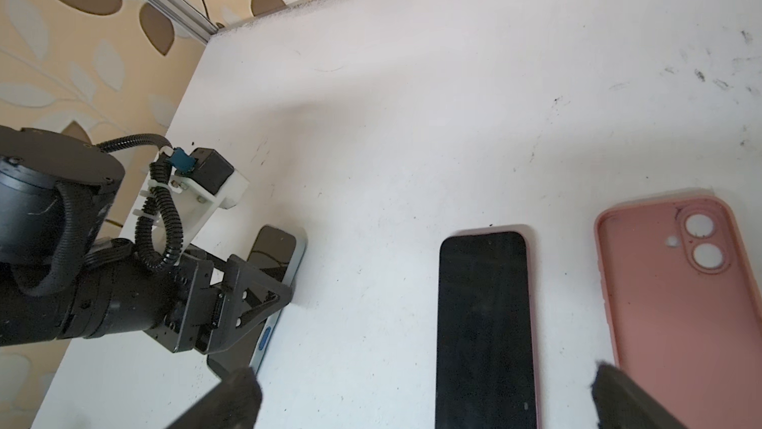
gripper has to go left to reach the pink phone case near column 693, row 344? No
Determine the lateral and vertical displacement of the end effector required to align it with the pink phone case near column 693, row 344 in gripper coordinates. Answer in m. 0.153 right, 0.068 down
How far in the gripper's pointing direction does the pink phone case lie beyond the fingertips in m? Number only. 0.075
